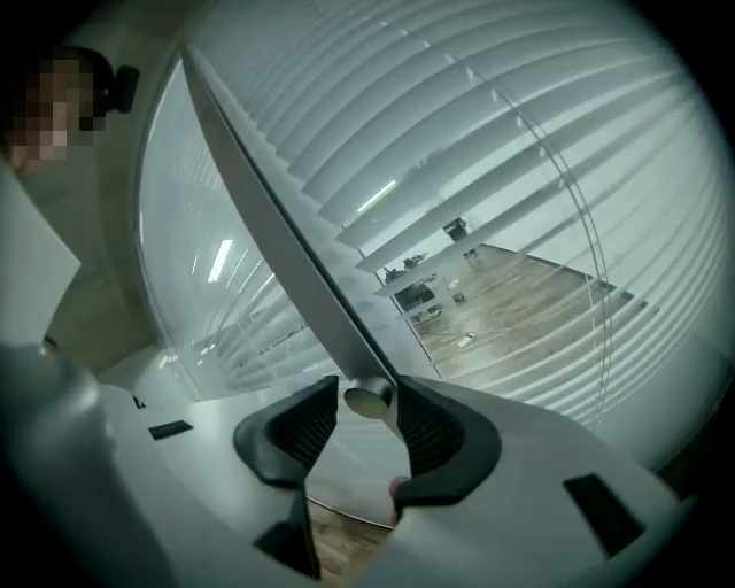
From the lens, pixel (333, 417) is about 9.6cm away.
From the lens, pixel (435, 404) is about 6.2cm away.
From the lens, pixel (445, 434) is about 5.3cm away.
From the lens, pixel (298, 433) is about 6.2cm away.
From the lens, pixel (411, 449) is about 7.3cm away.
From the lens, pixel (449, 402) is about 6.1cm away.
